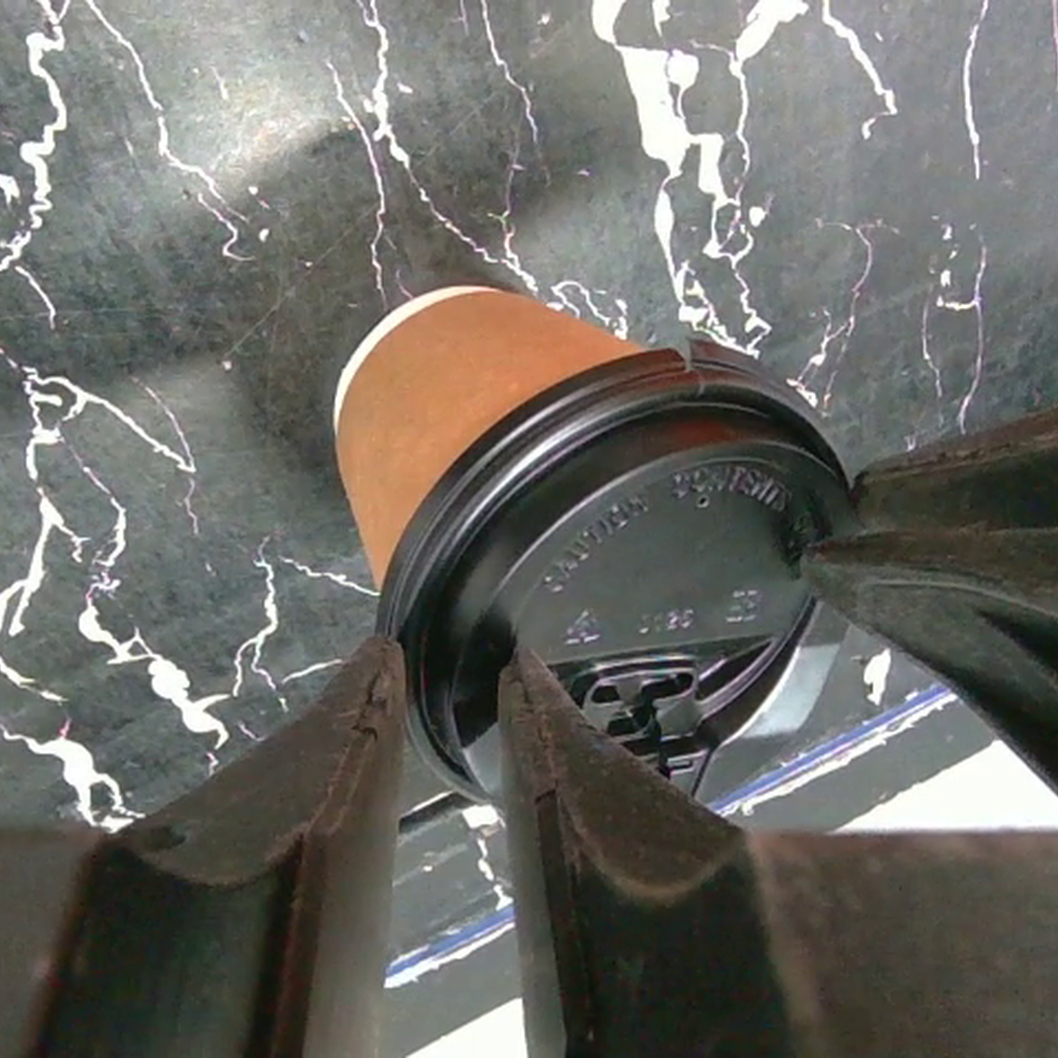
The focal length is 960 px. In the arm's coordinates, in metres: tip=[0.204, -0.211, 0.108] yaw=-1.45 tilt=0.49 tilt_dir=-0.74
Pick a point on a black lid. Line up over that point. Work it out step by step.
Black lid: at (613, 530)
Going straight down, the gripper lands at: (448, 651)
Gap right in the picture ≈ 0.023 m
Gap up in the picture ≈ 0.021 m
Picture right, in the arm's axes = (cos(yaw), sin(yaw)) = (cos(-1.45), sin(-1.45)) = (0.121, -0.993)
Picture up, in the arm's axes = (-sin(yaw), cos(yaw)) = (0.993, 0.121)
Move = gap right × picture right + gap up × picture up = 0.023 × (0.121, -0.993) + 0.021 × (0.993, 0.121) = (0.024, -0.020) m
Target = tip + move = (0.204, -0.211) + (0.024, -0.020) = (0.228, -0.231) m
Length of the move = √(0.024² + (-0.020)²) = 0.031 m
Lined up already (within 0.02 m)? 0.031 ≥ 0.02, so no
